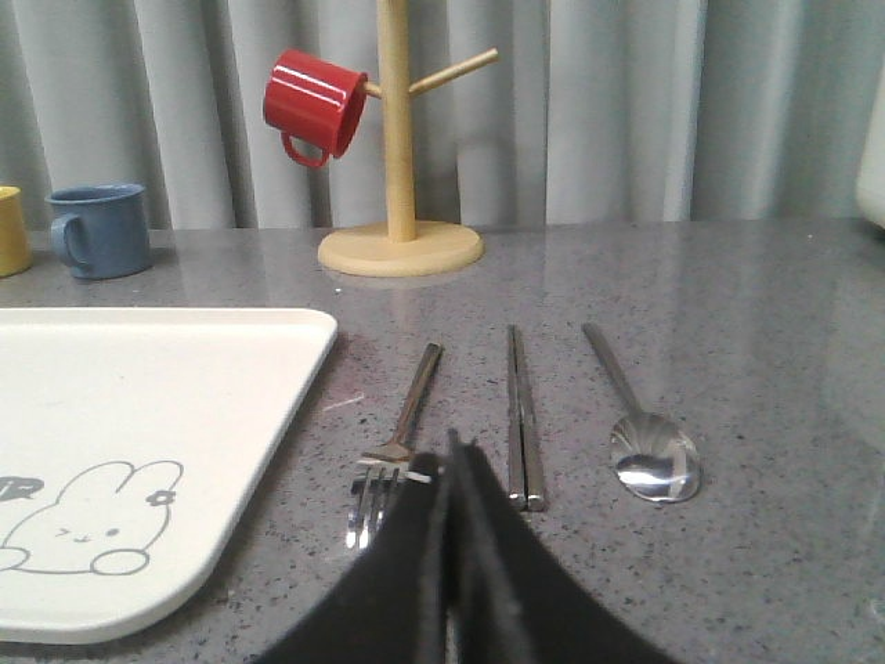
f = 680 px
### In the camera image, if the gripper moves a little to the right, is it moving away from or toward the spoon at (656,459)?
toward

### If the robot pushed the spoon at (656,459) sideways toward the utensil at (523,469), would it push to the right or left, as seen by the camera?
left

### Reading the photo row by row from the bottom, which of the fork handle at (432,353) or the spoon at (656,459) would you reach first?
the spoon

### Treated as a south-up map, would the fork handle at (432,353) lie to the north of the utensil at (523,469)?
no

